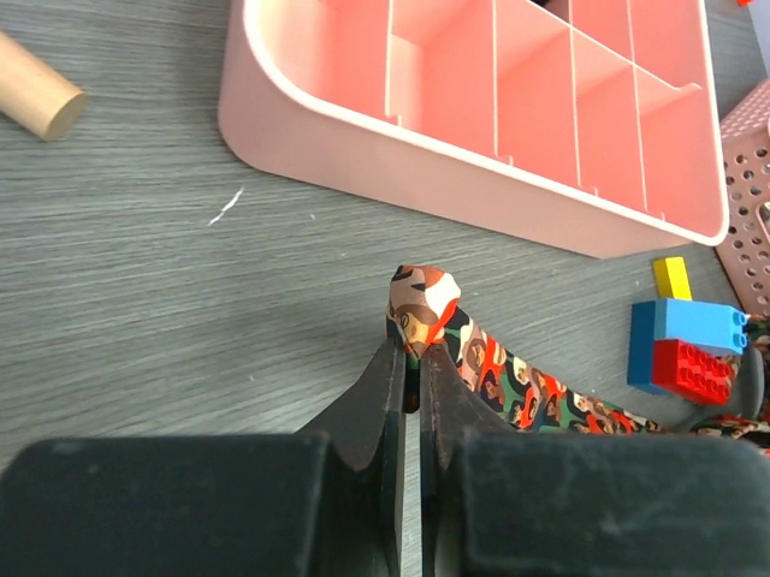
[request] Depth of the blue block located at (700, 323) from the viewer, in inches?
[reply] 14.4 inches
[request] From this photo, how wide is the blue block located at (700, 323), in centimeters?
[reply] 3.3 centimeters
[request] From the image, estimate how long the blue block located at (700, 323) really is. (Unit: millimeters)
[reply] 60 millimeters
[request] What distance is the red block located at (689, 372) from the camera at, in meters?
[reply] 0.353 meters
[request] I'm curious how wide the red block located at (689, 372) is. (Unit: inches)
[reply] 1.4 inches
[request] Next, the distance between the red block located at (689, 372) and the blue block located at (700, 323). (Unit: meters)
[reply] 0.038 meters
